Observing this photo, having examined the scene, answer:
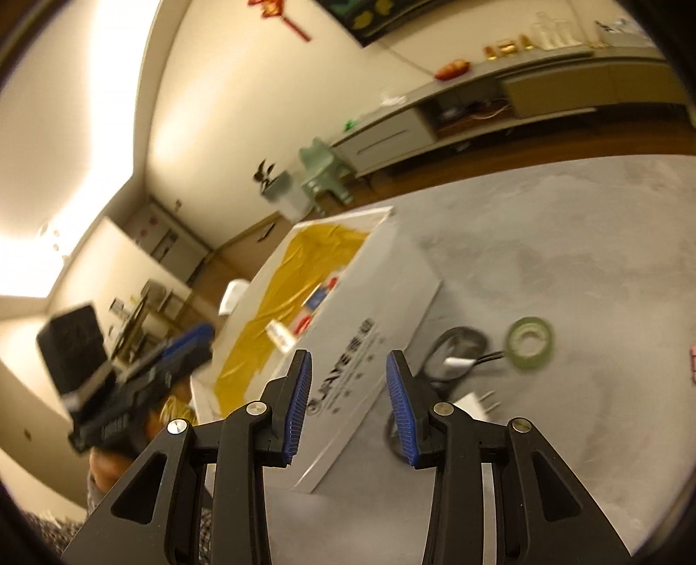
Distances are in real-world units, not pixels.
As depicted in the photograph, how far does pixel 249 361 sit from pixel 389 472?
0.286m

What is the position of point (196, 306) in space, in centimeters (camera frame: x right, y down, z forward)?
(-217.8, 27.2, 351.9)

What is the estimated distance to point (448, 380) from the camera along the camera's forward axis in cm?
22.9

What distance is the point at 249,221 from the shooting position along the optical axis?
3575 mm

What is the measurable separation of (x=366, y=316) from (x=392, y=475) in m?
0.160

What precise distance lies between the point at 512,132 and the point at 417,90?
60.6 centimetres

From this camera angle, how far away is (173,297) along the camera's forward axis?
12.540 ft

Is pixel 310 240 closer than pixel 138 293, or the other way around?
pixel 310 240

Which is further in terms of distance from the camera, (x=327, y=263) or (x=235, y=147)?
(x=235, y=147)

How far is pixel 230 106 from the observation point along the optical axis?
1.909 metres

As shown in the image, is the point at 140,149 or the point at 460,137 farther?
the point at 140,149

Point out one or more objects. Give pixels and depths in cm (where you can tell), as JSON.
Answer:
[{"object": "green tape roll", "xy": [530, 343], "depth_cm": 19.6}, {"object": "white charger plug", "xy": [476, 406], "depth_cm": 18.4}, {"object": "black cable", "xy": [457, 347]}]

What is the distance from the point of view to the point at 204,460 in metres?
0.062

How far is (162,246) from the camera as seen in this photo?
4.682 m

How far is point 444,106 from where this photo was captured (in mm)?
1278

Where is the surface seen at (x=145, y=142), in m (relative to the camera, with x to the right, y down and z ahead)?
(-3.096, -2.265, 2.843)

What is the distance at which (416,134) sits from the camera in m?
1.267

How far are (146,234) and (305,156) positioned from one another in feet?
15.178
